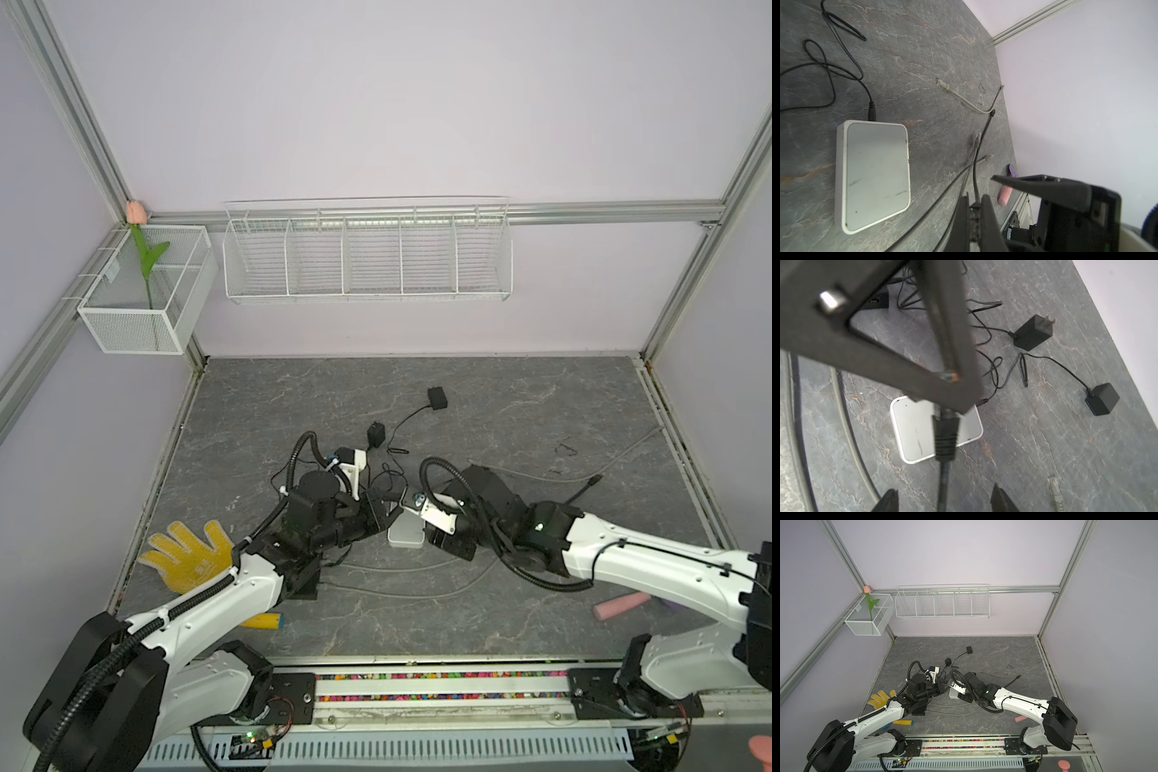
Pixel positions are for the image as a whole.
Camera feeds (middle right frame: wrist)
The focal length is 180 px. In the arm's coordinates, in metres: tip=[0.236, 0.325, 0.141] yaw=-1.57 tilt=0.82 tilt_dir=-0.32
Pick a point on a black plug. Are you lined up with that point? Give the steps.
Black plug: pixel (945, 435)
Going straight down, the gripper lands at: (907, 475)
Gap right in the picture ~ -0.003 m
Gap up in the picture ~ 0.029 m
Picture right, in the arm's axes = (cos(yaw), sin(yaw)) = (cos(-1.57), sin(-1.57)) = (0.001, -1.000)
Picture up, in the arm's axes = (-sin(yaw), cos(yaw)) = (1.000, 0.001)
Move = gap right * picture right + gap up * picture up = -0.003 * (0.001, -1.000) + 0.029 * (1.000, 0.001) = (0.029, 0.003) m
New position = tip + move = (0.236, 0.325) + (0.029, 0.003) = (0.265, 0.328) m
Length of the move = sqrt(0.029**2 + 0.003**2) = 0.029 m
Lined up (within 0.02 m)? 0.029 >= 0.02, so no
